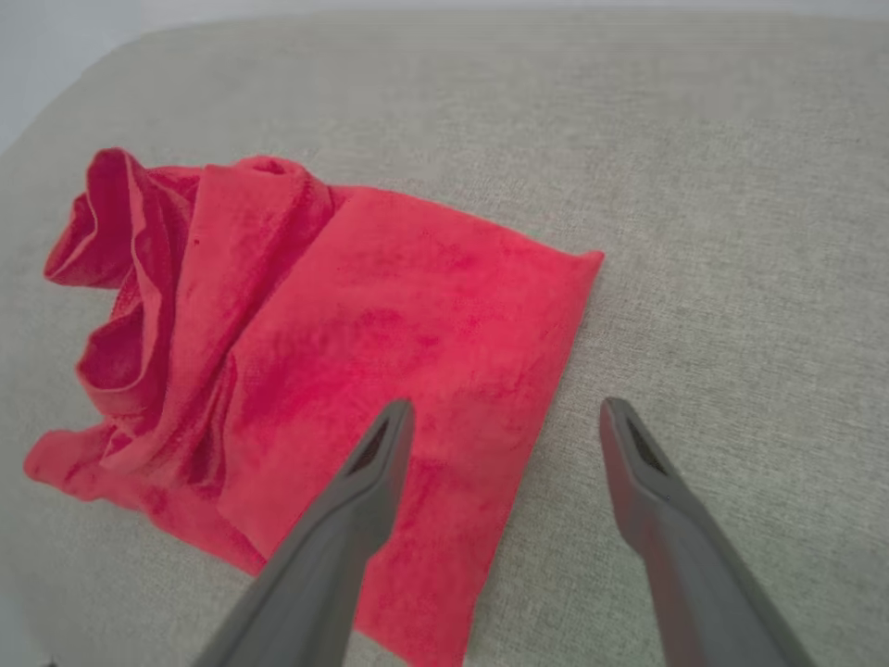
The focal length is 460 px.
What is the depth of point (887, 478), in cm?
14.2
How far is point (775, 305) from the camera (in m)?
0.174
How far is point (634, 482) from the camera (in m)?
0.082
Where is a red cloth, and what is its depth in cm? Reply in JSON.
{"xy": [321, 299], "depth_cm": 15.5}
